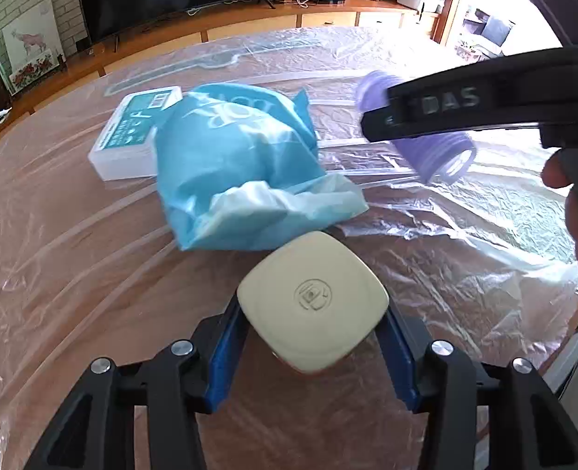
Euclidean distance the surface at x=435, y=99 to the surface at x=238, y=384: 132 millimeters.
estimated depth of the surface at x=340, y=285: 89 millimeters.
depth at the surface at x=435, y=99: 70 millimeters.
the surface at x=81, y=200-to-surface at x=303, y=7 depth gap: 1164 millimeters.
